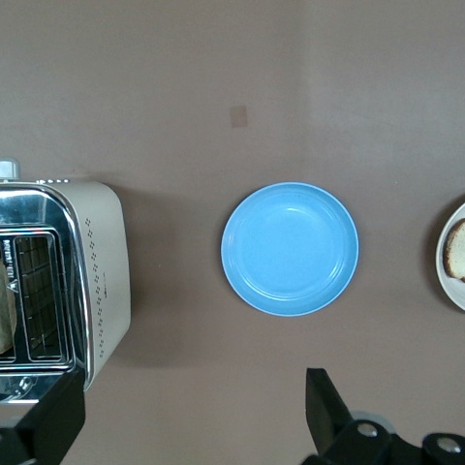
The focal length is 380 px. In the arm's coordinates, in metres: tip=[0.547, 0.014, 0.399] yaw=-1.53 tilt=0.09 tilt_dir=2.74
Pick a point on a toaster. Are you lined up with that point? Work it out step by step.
Toaster: at (97, 281)
Spot straight below the gripper: (224, 233)
Offset right in the picture ≈ -0.142 m
Offset up in the picture ≈ -0.032 m
Picture right, in the arm's axes = (cos(yaw), sin(yaw)) = (cos(-1.53), sin(-1.53)) = (0.041, -0.999)
Picture up, in the arm's axes = (-sin(yaw), cos(yaw)) = (0.999, 0.041)
Move = offset right × picture right + offset up × picture up = -0.142 × (0.041, -0.999) + (-0.032) × (0.999, 0.041) = (-0.038, 0.141) m
New position = tip + move = (0.547, 0.014) + (-0.038, 0.141) = (0.509, 0.155) m
Distance to move = √((-0.038)² + 0.141²) = 0.146 m
Lined up (within 0.02 m)? 0.146 ≥ 0.02, so no
